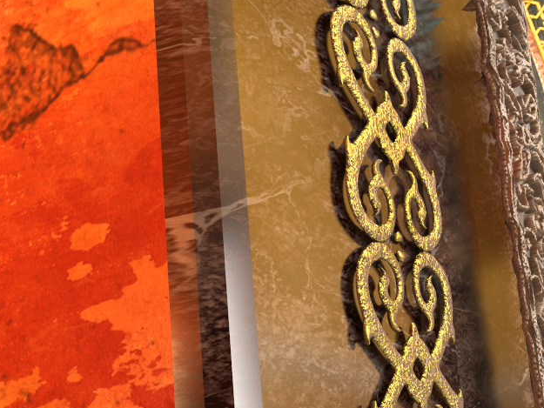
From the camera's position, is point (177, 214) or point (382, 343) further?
point (382, 343)

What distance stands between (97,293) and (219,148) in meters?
0.20

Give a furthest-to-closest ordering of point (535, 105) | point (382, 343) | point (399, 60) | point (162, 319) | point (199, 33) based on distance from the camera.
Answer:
point (535, 105) > point (399, 60) > point (382, 343) > point (199, 33) > point (162, 319)

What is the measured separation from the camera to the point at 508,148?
3.92ft

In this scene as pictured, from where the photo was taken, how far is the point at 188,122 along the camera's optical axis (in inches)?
32.8

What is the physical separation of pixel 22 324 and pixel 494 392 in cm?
69

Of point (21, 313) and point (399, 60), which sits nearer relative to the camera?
point (21, 313)

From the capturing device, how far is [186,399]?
2.50 ft

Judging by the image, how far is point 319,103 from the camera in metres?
0.98

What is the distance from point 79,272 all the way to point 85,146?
0.46 ft

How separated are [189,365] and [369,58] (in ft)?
1.79

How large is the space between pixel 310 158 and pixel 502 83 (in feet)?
1.63

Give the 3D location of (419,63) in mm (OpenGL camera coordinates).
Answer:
(233, 235, -1238)

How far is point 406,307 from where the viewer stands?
1026mm

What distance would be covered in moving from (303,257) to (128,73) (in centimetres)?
27

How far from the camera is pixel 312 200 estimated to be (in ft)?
3.02

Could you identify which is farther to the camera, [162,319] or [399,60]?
[399,60]

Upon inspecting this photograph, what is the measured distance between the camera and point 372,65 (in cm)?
108

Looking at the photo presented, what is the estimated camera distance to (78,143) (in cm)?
93

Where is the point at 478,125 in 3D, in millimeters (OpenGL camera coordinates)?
(374, 152, -1371)

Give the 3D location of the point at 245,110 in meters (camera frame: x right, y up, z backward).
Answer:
(-0.03, 0.10, -0.87)

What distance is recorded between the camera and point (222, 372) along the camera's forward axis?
0.76 metres

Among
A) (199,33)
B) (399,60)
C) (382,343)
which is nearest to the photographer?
(199,33)
